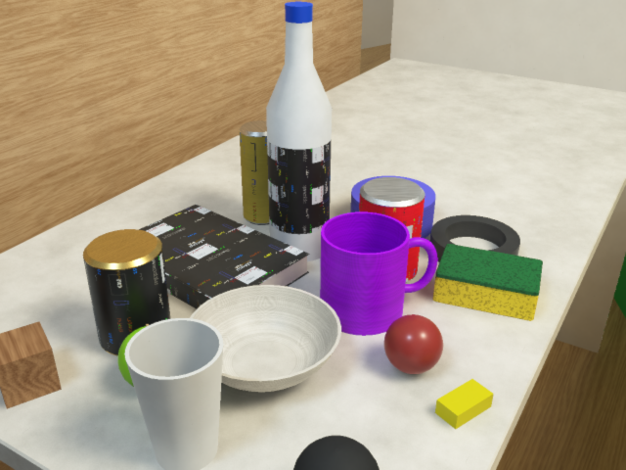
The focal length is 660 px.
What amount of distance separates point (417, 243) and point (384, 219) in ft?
0.15

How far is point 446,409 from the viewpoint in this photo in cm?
58.1

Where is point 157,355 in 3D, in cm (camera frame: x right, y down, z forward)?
(-12.6, 9.8, 53.7)

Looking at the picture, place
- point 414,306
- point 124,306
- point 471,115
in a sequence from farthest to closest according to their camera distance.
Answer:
point 471,115, point 414,306, point 124,306

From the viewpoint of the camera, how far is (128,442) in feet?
1.85

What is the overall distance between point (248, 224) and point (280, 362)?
29.9 cm

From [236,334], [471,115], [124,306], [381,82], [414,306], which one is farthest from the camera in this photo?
[381,82]

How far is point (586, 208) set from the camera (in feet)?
3.15

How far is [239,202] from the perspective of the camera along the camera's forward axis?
0.97 metres

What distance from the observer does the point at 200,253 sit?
0.79 m

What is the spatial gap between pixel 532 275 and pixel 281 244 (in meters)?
0.29

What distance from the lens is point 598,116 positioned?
4.327 feet

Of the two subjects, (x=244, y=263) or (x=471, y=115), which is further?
(x=471, y=115)

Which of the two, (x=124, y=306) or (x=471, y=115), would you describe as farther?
(x=471, y=115)

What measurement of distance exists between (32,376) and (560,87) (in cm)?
129.2

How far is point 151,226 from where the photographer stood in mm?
843

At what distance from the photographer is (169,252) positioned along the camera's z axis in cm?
78.8

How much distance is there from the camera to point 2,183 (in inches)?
36.79

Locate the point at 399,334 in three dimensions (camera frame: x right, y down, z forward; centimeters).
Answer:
(8.1, 9.3, 61.6)

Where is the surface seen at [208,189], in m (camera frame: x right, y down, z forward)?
(-0.159, -0.069, 1.005)

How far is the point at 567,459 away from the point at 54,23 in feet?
4.32

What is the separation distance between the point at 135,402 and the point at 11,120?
0.52 metres
